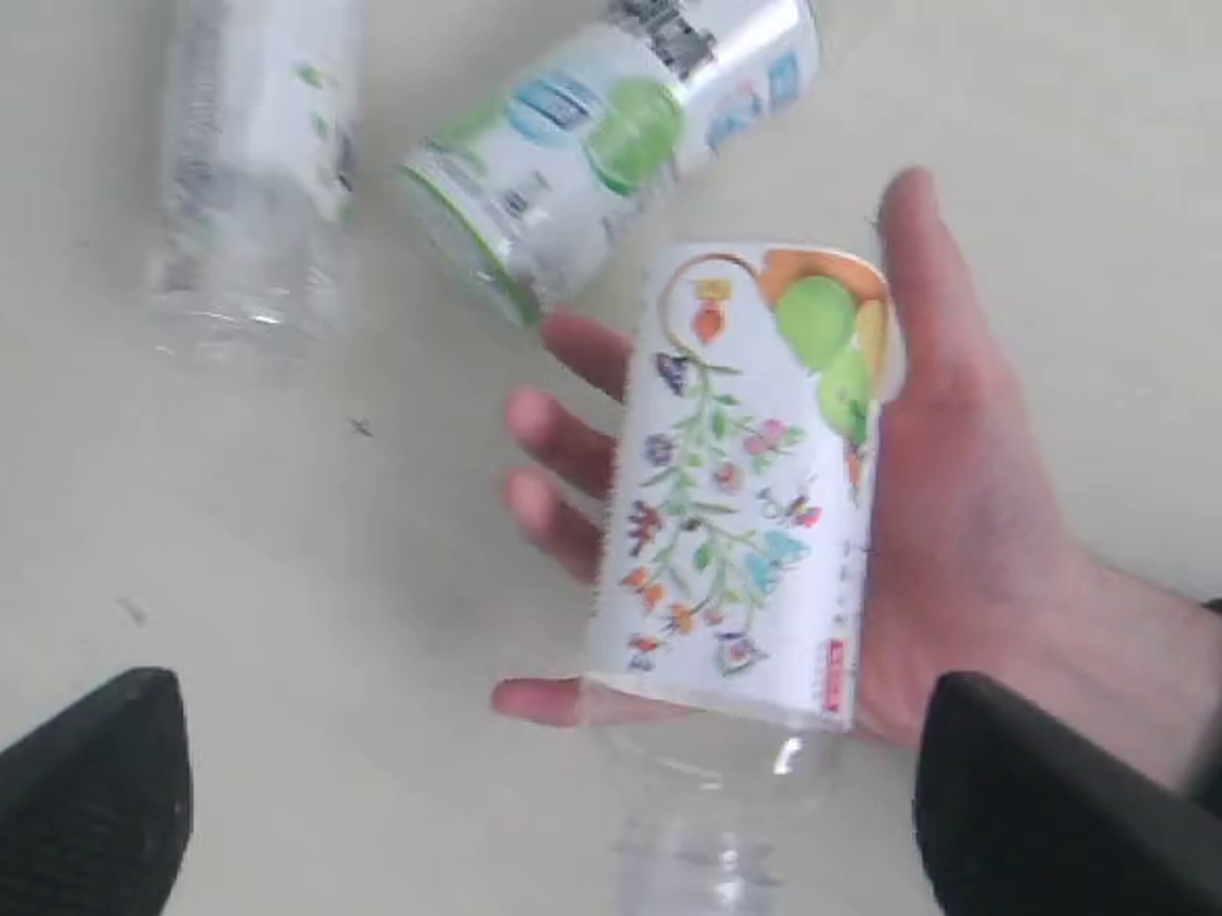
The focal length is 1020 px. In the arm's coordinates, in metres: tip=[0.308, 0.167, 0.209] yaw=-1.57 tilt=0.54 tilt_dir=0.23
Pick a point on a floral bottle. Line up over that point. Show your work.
Floral bottle: at (733, 502)
Where the gripper would land: (598, 690)
Gap right in the picture ~ 0.027 m
Gap up in the picture ~ 0.038 m
Picture right, in the arm's axes = (cos(yaw), sin(yaw)) = (cos(-1.57), sin(-1.57)) = (0.001, -1.000)
Picture up, in the arm's axes = (-sin(yaw), cos(yaw)) = (1.000, 0.001)
Move = gap right * picture right + gap up * picture up = 0.027 * (0.001, -1.000) + 0.038 * (1.000, 0.001) = (0.038, -0.027) m
New position = tip + move = (0.308, 0.167) + (0.038, -0.027) = (0.346, 0.140) m
Distance to move = sqrt(0.038**2 + (-0.027)**2) = 0.047 m
Lined up before the move (within 0.02 m)? 0.047 >= 0.02, so no
